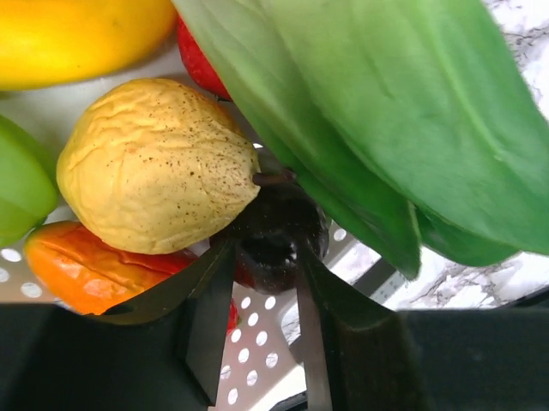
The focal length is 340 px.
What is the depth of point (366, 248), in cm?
17.9
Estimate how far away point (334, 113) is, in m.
0.074
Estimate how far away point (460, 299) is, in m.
0.336
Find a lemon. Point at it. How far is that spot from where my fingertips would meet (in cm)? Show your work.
Where the fingertips would meet: at (262, 251), depth ≈ 14.9 cm
Lemon: at (159, 163), depth ≈ 11.1 cm
Forward = object depth − fingertip depth = 11.1 − 14.9 = -3.8 cm
Right of the fingertips ≈ -3.3 cm
Down from the fingertips ≈ -3.4 cm
Distance = √(forward² + right² + down²) = √((-3.8)² + (-3.3)² + (-3.4)²) = 6.1 cm
